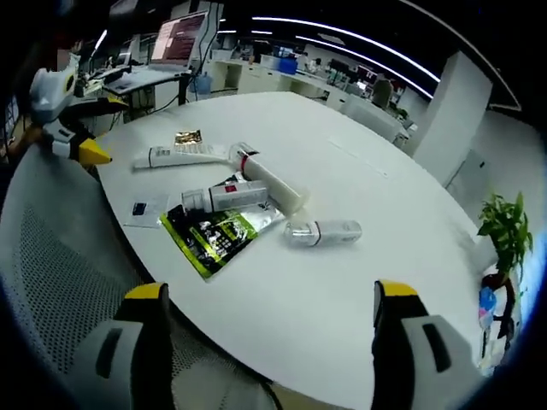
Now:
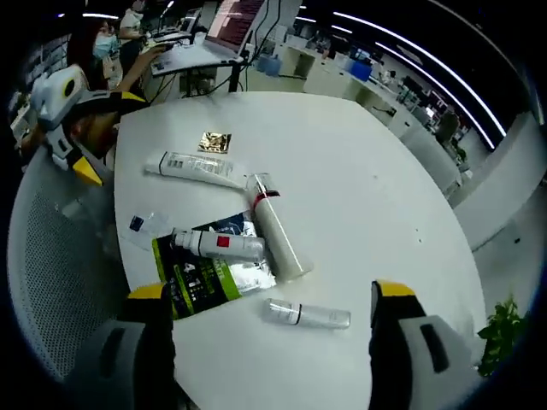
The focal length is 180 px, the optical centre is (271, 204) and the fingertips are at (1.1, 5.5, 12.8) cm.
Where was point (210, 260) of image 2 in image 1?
[223, 213]
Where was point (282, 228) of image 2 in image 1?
[273, 171]
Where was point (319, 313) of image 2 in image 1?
[334, 227]
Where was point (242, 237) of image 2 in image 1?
[244, 183]
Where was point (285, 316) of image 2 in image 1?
[307, 237]
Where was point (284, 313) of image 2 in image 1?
[305, 234]
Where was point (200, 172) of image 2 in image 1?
[186, 156]
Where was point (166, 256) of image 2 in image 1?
[178, 224]
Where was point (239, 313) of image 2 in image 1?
[266, 249]
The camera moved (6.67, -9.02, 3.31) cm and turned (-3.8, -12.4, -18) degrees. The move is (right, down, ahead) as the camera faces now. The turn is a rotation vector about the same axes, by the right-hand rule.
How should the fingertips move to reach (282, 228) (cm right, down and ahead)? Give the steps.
Match in image 1: (273, 171)
Lens distortion: small
Without the rotation = (273, 171) rotated by (3.8, 12.4, 18) degrees = (325, 166)
Disparity in y = 166 − 228 = -62 px
Pixels from centre = 166 − 204 = -38 px
Depth = (focal length × move down − pixels from centre × move ahead) / disparity = (180 × (-9.02) − (-38) × 3.31) / (-62) = (-1623.6 − (-125.78)) / (-62) = -1497.82 / (-62) = 24.2 cm
Right of the camera = (x − centre x) × depth / focal length = (282 − 271) × 24.2 / 180 = 1.5 cm
Down from the camera = (y − centre y) × depth / focal length = (228 − 204) × 24.2 / 180 = 3.2 cm
From the fingertips = (right, down, depth) − fingertips = (1.5, 3.2, 24.2) − (1.1, 5.5, 12.8) = (0.4, -2.3, 11.4) cm
Between the fingers? no
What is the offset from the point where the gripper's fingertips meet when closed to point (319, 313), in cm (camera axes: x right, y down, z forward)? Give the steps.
Match in image 1: (334, 227)
Lens distortion: too large to triangulate
Estimated depth ≈ 19.0 cm
Right of the camera ≈ 6.0 cm
Down from the camera ≈ 13.8 cm
From the fingertips = (right, down, depth) − fingertips = (6.0, 13.8, 19.0) − (1.1, 5.5, 12.8) = (4.9, 8.3, 6.2) cm
Between the fingers? no
